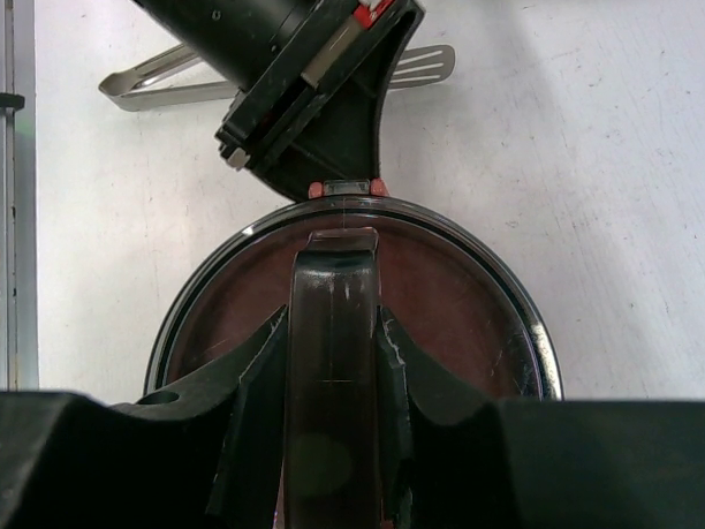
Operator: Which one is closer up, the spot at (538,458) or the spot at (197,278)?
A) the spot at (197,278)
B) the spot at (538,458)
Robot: B
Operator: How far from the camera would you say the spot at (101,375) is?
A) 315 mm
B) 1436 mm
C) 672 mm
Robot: A
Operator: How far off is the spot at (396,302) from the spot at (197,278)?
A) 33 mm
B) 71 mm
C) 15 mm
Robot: B
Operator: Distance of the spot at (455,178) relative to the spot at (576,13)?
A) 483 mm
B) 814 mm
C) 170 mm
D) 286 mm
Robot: C
